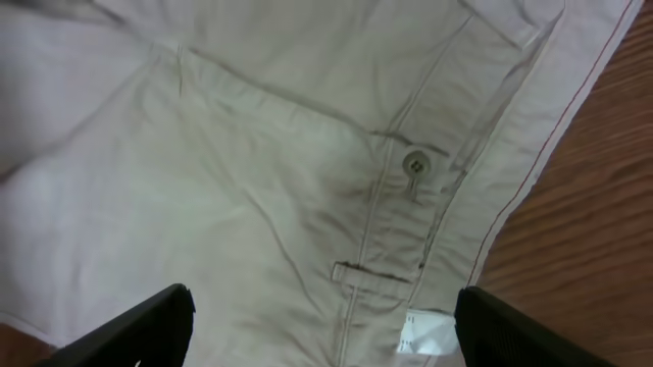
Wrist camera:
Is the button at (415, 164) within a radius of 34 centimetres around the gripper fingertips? yes
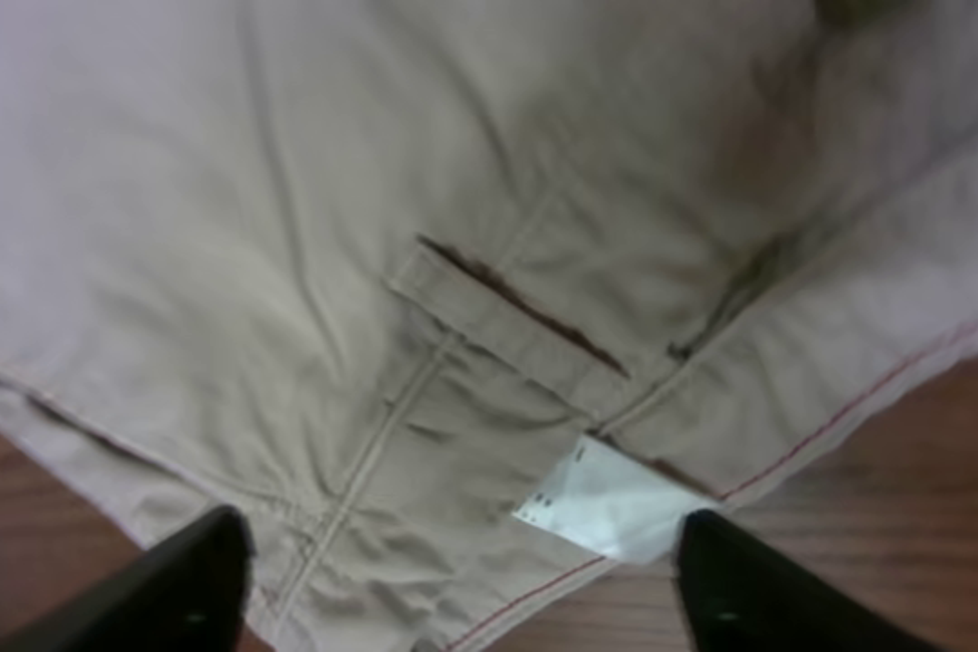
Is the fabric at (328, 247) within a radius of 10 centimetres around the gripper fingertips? yes
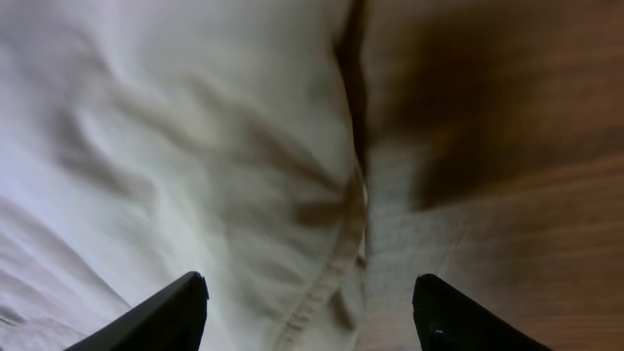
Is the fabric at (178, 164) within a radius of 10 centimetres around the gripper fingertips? yes
